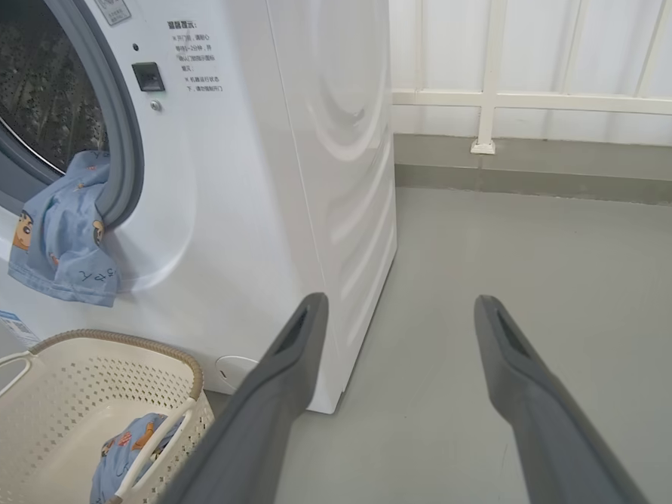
- Order the spot at pixel <430, 167> and the spot at pixel <461, 322> by distance to the camera: which is closest?
= spot at pixel <461, 322>
- If you measured from the camera, how much farther would the spot at pixel <526, 115> be than the spot at pixel <195, 11> (inches)? Number only.
= 30.0
- Is the spot at pixel <467, 33> more remote from the camera than the spot at pixel <112, 195>? Return a boolean.
= true
- Check whether the distance from the camera to the spot at pixel <464, 192> exceeds 20 inches. Return a boolean.
= true
